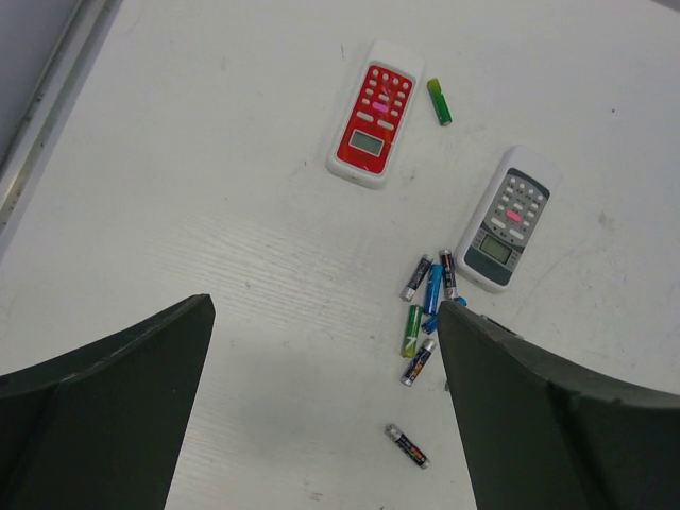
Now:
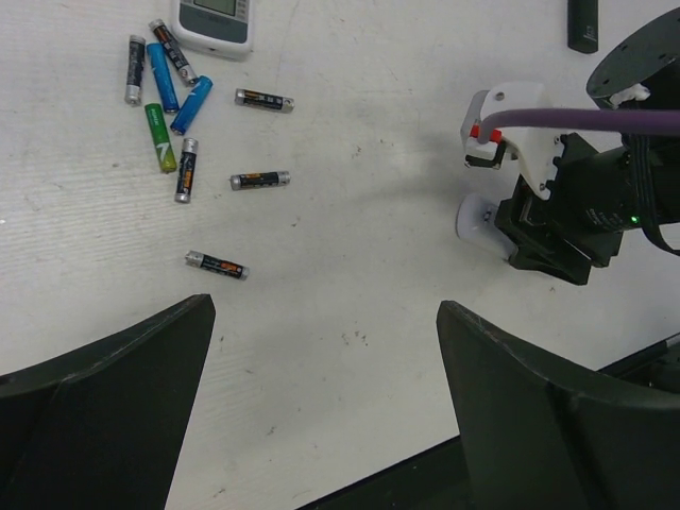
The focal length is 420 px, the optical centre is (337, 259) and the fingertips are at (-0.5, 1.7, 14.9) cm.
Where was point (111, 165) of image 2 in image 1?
[369, 336]
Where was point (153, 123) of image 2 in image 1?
[412, 320]
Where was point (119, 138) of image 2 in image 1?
[383, 319]
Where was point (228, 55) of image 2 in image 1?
[487, 288]
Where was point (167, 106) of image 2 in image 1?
[426, 310]
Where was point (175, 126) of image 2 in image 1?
[426, 327]
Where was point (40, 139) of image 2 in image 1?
[336, 301]
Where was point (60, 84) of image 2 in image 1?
[365, 270]
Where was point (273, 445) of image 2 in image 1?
out of view
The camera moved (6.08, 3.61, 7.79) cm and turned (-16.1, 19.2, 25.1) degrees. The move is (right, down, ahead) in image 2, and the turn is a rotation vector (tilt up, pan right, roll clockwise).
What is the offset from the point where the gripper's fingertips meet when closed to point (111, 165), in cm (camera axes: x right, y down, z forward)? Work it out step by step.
Same point in image 1: (369, 336)
Lens distortion: small
Without the rotation = (369, 336) rotated by (16.1, -19.2, -25.1) degrees = (234, 230)
Shift in x = 234 − 111 = 123 px
Pixels from centre = 234 − 337 = -103 px
Depth = (focal length × move right − pixels from centre × move ahead) ÷ shift = (420 × 6.08 − (-103) × 7.79) ÷ 123 = (2553.6 − (-802.37)) ÷ 123 = 3355.97 ÷ 123 = 27.3 cm
Right of the camera ≈ -15.0 cm
Down from the camera ≈ -6.2 cm
From the fingertips = (right, down, depth) − fingertips = (-15.0, -6.2, 27.3) − (-0.5, 1.7, 14.9) = (-14.5, -7.9, 12.4) cm
Would the fingertips close on that exact spot? no
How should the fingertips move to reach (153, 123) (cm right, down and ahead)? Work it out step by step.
Same point in image 1: (412, 320)
Lens distortion: small
Without the rotation = (412, 320) rotated by (16.1, -19.2, -25.1) degrees = (266, 197)
Shift in x = 266 − 153 = 113 px
Pixels from centre = 266 − 337 = -71 px
Depth = (focal length × move right − pixels from centre × move ahead) ÷ shift = (420 × 6.08 − (-71) × 7.79) ÷ 113 = (2553.6 − (-553.09)) ÷ 113 = 3106.69 ÷ 113 = 27.5 cm
Right of the camera ≈ -12.2 cm
Down from the camera ≈ -9.0 cm
From the fingertips = (right, down, depth) − fingertips = (-12.2, -9.0, 27.5) − (-0.5, 1.7, 14.9) = (-11.7, -10.7, 12.6) cm
Would the fingertips close on that exact spot? no
